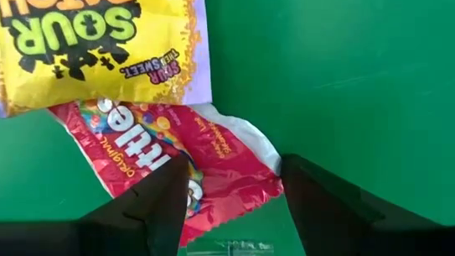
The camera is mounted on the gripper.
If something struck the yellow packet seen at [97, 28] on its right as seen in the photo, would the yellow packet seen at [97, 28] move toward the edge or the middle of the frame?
The edge
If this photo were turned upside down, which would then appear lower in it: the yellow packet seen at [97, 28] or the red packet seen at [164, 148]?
The yellow packet
